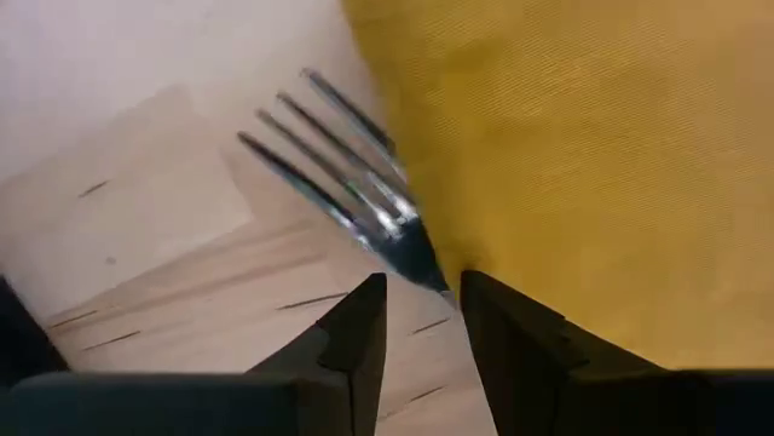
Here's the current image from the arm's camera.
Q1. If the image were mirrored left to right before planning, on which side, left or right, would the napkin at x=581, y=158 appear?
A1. Left

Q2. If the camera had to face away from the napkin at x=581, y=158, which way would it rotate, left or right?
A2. Left

